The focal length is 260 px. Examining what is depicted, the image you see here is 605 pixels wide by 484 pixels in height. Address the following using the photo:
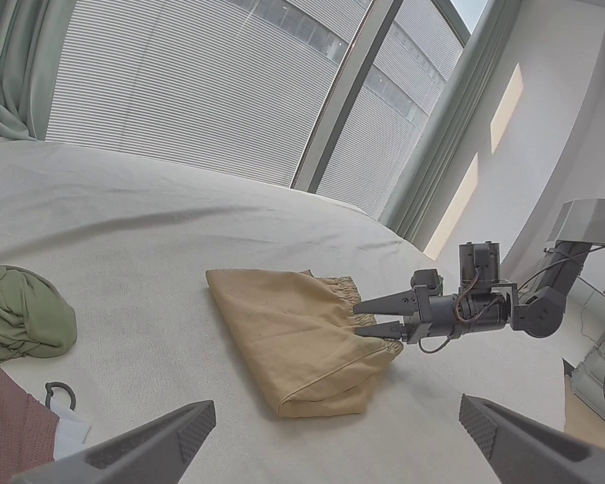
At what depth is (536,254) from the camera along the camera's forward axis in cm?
180.0

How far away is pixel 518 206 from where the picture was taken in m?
1.543

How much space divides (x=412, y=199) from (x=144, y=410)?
6.640ft

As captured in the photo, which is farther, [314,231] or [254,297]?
[314,231]

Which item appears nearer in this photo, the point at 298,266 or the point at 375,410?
the point at 375,410

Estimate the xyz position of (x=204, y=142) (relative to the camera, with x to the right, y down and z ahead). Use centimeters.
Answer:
(-47.1, -47.8, 120.7)

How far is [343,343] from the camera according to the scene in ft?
1.024

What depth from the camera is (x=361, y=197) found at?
179.2cm

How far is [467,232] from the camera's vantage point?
6.053 feet

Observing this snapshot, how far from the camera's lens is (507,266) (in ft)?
5.654

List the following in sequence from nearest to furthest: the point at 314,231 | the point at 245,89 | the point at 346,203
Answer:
1. the point at 314,231
2. the point at 245,89
3. the point at 346,203

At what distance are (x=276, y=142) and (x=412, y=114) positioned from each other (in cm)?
99.7

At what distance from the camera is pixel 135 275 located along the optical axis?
0.354m

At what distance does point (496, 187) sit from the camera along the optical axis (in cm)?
167.9

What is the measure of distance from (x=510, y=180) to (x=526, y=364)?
1634 mm

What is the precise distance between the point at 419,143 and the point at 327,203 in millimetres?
931

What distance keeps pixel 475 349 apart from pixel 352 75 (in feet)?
4.672

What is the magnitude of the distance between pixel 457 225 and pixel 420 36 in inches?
55.88

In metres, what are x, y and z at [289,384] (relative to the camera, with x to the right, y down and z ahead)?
(-0.016, 0.144, 0.246)

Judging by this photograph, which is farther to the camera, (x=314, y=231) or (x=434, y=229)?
(x=434, y=229)

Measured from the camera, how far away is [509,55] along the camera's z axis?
61.04 inches

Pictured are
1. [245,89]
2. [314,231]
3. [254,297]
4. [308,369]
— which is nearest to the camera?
[308,369]

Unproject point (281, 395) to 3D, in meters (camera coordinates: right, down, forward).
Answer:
(-0.023, 0.150, 0.233)
